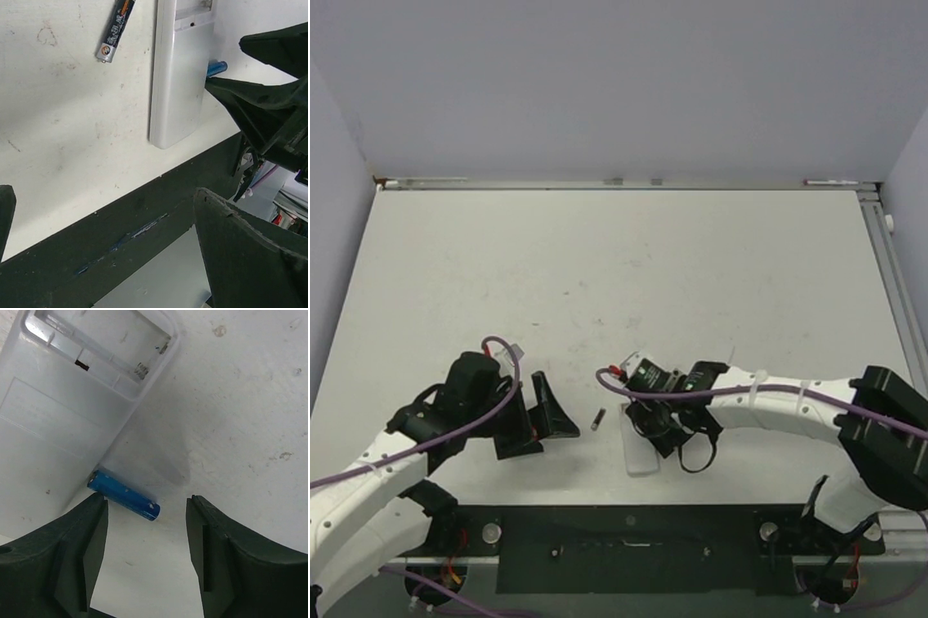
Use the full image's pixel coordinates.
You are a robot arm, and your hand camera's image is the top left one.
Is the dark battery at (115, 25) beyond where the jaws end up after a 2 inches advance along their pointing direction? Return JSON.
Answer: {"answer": true}
